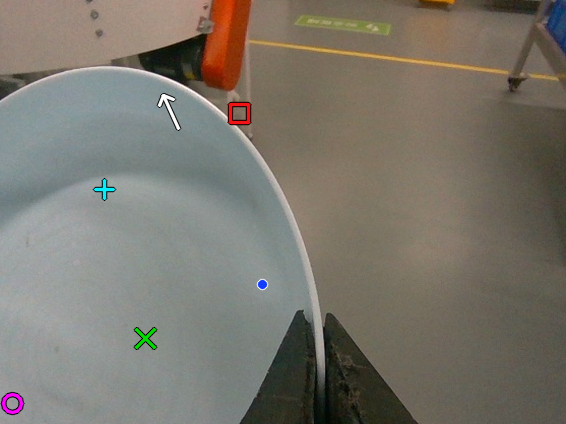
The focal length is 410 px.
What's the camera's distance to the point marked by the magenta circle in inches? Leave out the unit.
4.9
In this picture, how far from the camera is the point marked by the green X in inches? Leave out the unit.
4.8
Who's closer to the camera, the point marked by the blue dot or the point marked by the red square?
point marked by the blue dot
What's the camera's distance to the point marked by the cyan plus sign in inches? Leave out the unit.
5.5
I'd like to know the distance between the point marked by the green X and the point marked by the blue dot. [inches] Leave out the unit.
1.6
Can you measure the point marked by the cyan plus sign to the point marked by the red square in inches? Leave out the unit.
72.2
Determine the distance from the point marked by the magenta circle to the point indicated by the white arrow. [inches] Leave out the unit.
4.3
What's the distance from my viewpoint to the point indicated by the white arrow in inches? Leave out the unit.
4.8
